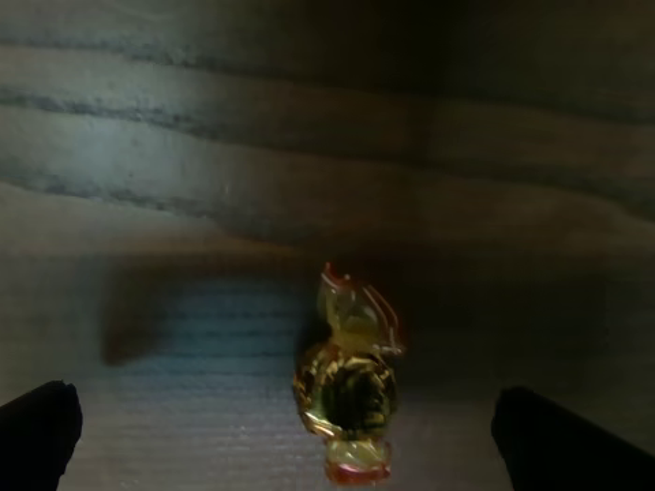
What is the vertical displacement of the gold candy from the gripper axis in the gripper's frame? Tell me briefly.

0.004 metres up in the wrist view.

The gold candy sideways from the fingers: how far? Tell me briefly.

About 0.011 metres to the right.

